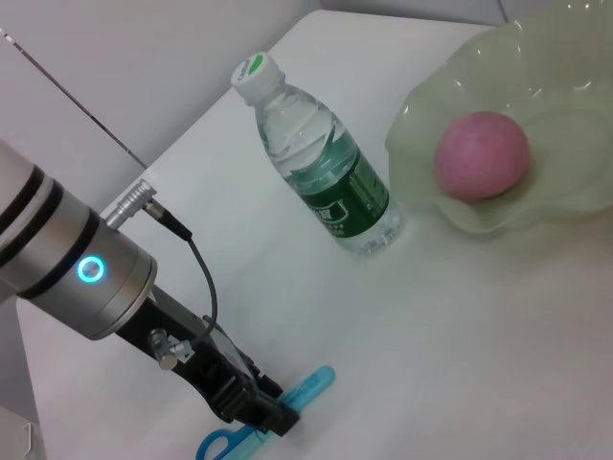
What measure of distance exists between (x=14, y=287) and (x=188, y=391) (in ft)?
0.67

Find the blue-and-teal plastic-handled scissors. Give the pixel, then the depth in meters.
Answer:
(308, 386), 0.411 meters

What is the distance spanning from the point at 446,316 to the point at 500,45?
0.753ft

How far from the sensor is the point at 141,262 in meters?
0.35

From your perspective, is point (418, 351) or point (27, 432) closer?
point (418, 351)

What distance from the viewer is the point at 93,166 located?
819 mm

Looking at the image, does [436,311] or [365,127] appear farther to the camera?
[365,127]

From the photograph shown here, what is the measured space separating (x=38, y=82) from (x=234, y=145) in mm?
266

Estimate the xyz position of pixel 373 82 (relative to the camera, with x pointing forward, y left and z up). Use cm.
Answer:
(63.8, -6.6, 16.3)

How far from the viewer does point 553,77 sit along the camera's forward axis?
1.508 ft

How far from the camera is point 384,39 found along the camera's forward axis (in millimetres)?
684

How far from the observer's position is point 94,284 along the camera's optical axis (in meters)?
0.33

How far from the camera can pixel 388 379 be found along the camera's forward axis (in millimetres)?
385

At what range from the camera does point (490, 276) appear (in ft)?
1.29

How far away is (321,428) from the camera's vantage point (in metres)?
0.39

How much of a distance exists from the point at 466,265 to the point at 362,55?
0.37 m

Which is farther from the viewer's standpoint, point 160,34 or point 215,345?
point 160,34

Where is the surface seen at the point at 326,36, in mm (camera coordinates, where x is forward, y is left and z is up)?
(777, -18, 260)
